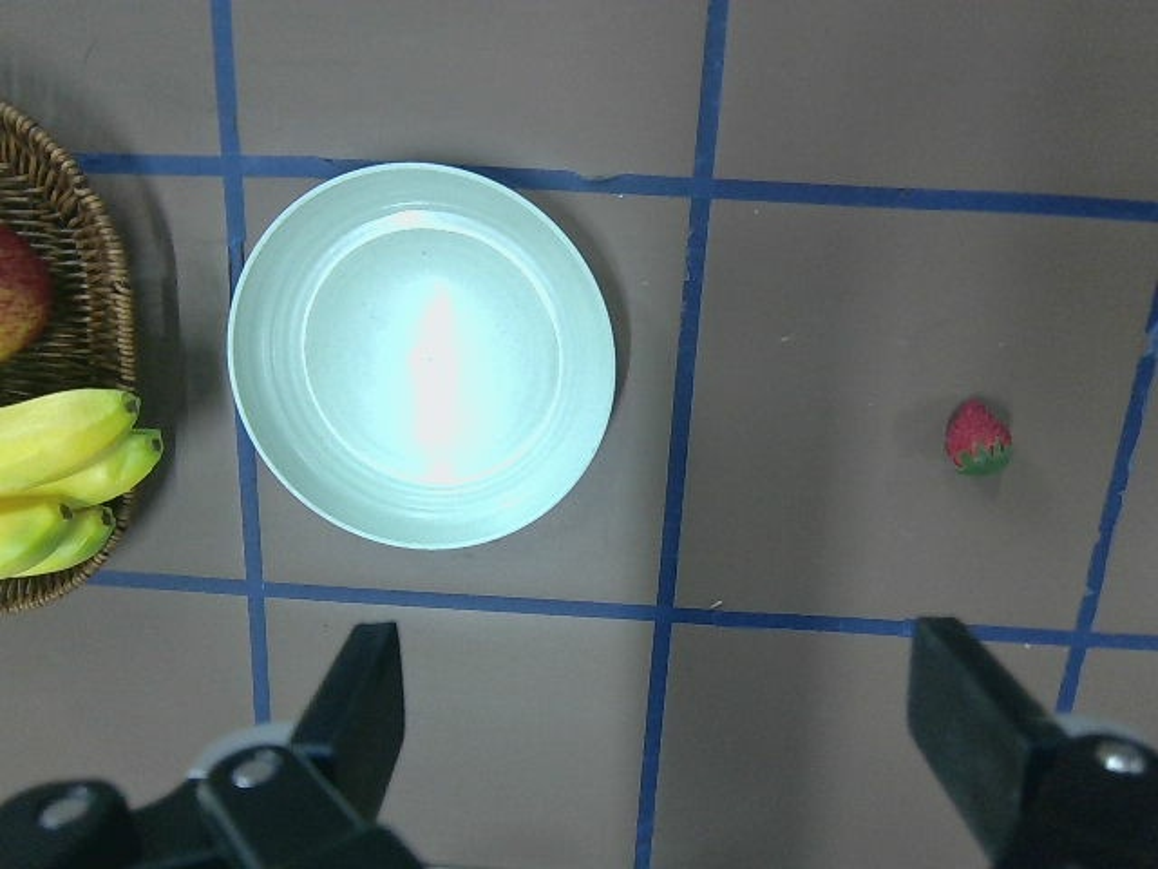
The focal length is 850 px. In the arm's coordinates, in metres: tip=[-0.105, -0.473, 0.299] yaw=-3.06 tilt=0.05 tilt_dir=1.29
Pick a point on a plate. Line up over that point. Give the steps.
Plate: pixel (420, 339)
Where the gripper would land: (637, 362)
Offset right in the picture ≈ -0.114 m
Offset up in the picture ≈ 0.014 m
Picture right, in the arm's axes = (cos(yaw), sin(yaw)) = (cos(-3.06), sin(-3.06)) = (-0.997, -0.082)
Picture up, in the arm's axes = (-sin(yaw), cos(yaw)) = (0.082, -0.997)
Move = offset right × picture right + offset up × picture up = -0.114 × (-0.997, -0.082) + 0.014 × (0.082, -0.997) = (0.115, -0.005) m
Target = tip + move = (-0.105, -0.473) + (0.115, -0.005) = (0.010, -0.478) m
Distance to move = √(0.115² + (-0.005)²) = 0.115 m
Lined up before moving (within 0.02 m)? 0.115 ≥ 0.02, so no
